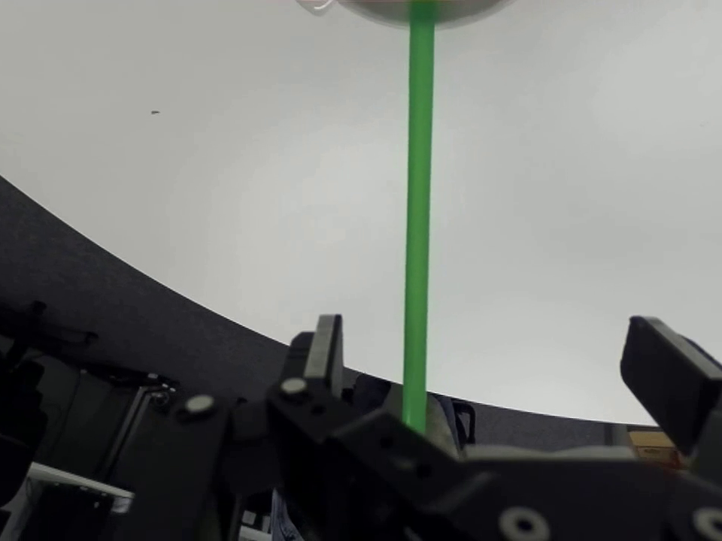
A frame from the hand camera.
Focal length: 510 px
- I want the one farther from the camera, the point at x=535, y=59 or the point at x=611, y=415.
- The point at x=611, y=415.
- Judging by depth only, is the point at x=384, y=110 nearer to the viewer than the point at x=707, y=87? (Y/N)
- N.
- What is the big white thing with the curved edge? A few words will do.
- a round white tabletop
- farther from camera: the point at x=105, y=276 or the straw at x=420, y=188?
- The point at x=105, y=276.
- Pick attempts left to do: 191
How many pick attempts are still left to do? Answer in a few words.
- 191 pick attempts
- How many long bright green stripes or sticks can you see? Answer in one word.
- One
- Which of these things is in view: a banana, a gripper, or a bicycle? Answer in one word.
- Gripper
- Which one's nearer, the point at x=312, y=46 or the point at x=219, y=187?
- The point at x=312, y=46.
